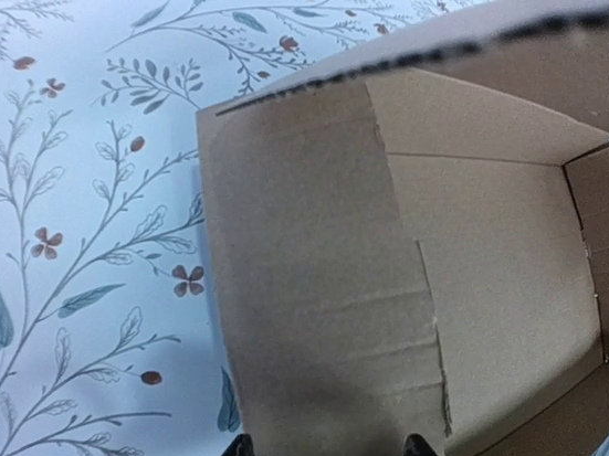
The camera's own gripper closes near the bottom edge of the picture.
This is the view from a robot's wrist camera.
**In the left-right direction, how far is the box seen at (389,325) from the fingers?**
0.6 in to the right.

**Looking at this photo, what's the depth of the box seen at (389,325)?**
3.9 in.

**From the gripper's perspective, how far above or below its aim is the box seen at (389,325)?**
1.1 in up.

